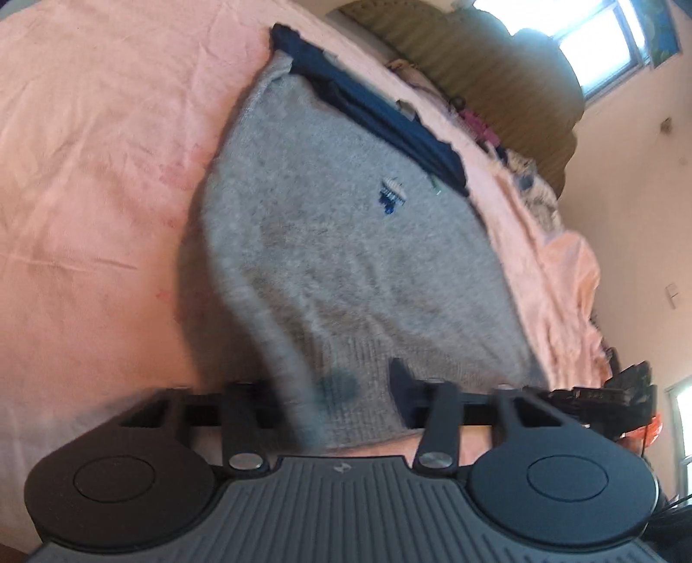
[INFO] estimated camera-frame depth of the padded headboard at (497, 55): 1.14 m
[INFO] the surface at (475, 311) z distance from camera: 0.31 m
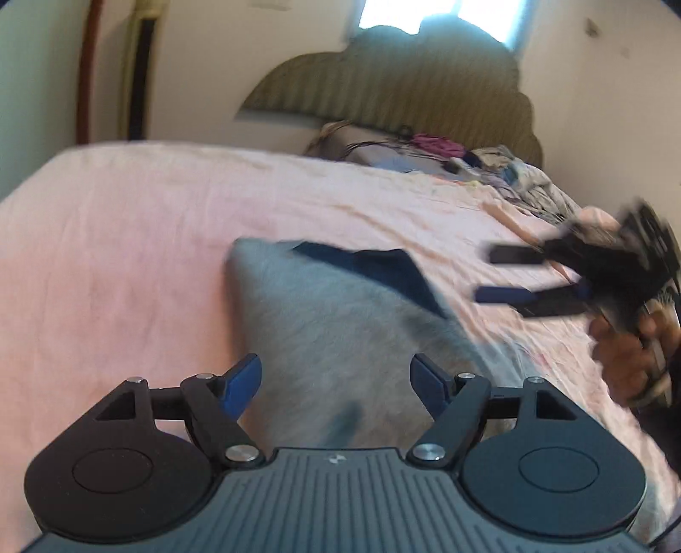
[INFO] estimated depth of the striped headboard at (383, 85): 1.19 m
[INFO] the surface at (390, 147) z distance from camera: 1.08 m
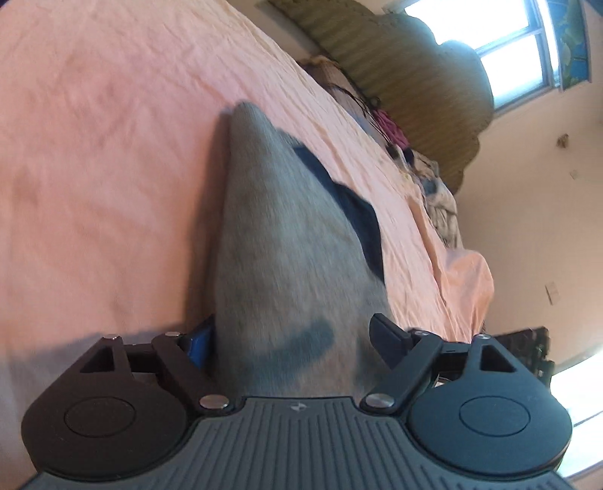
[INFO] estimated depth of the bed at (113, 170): 0.13 m
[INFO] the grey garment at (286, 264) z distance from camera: 0.15 m
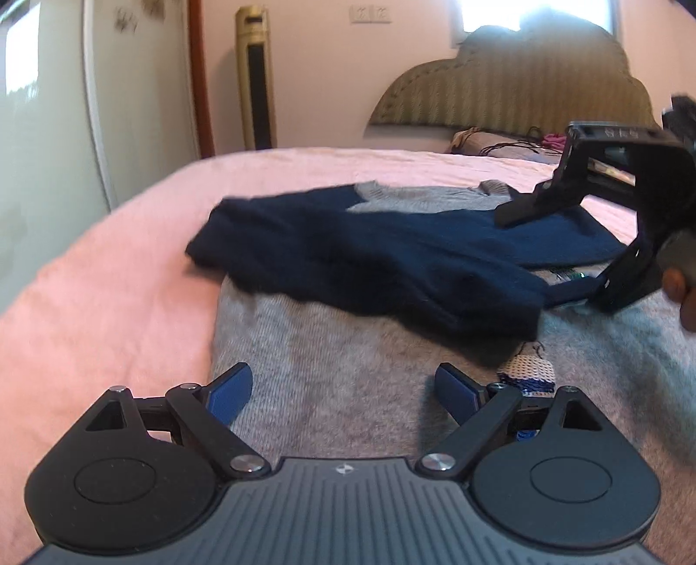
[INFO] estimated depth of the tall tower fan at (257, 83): 0.93 m
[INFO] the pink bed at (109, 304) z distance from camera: 0.20 m
